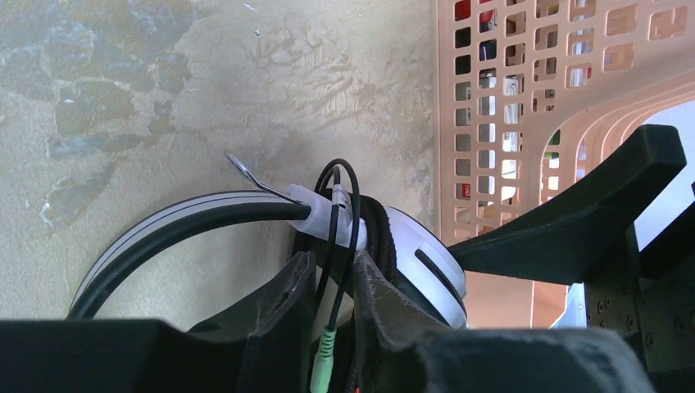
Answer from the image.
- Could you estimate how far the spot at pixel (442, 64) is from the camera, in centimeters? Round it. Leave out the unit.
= 29
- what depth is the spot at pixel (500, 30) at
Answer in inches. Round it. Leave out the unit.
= 10
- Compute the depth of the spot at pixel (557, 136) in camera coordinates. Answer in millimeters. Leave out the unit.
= 312
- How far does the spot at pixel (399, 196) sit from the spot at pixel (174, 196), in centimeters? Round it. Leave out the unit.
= 17
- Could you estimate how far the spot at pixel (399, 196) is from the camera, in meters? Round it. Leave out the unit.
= 0.29
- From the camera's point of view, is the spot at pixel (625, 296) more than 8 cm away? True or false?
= true
